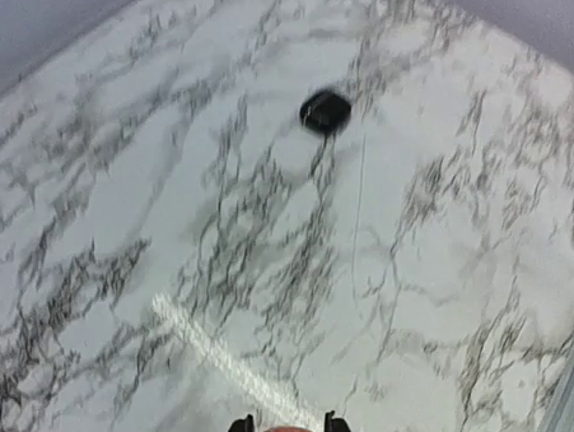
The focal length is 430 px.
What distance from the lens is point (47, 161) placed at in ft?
1.376

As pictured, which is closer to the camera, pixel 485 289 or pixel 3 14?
pixel 485 289

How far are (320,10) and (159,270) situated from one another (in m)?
0.417

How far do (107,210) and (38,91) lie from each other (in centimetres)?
22.7

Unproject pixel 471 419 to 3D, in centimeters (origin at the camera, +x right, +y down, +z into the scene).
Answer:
(15.2, 16.8, 30.6)

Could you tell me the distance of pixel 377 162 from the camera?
42.7 centimetres

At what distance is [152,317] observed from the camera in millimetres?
343

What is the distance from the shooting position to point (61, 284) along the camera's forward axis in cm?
35.3

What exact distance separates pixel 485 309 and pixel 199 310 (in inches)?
9.92

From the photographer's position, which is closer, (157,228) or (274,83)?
(157,228)

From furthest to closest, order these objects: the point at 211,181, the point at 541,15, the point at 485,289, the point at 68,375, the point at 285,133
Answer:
the point at 541,15
the point at 285,133
the point at 211,181
the point at 485,289
the point at 68,375

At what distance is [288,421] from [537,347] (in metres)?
0.233

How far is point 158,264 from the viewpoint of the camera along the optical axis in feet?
1.204

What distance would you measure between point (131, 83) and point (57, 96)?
0.325 ft

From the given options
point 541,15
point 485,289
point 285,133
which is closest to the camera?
point 485,289

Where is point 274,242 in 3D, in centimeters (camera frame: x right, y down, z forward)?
(-1.1, 2.4, 38.1)

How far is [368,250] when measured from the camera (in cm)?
37.9

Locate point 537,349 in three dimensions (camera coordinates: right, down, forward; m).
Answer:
(0.228, 0.122, 0.333)

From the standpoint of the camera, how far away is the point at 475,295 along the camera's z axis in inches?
14.17

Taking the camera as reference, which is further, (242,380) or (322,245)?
(322,245)

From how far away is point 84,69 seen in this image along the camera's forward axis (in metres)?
0.490

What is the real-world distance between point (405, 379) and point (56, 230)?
0.347 meters

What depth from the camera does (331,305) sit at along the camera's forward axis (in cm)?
35.4
